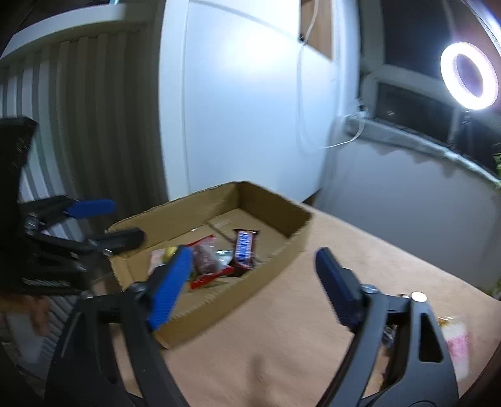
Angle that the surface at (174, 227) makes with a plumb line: 8 degrees
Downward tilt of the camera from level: 31 degrees
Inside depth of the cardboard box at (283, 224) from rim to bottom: 2.3 in
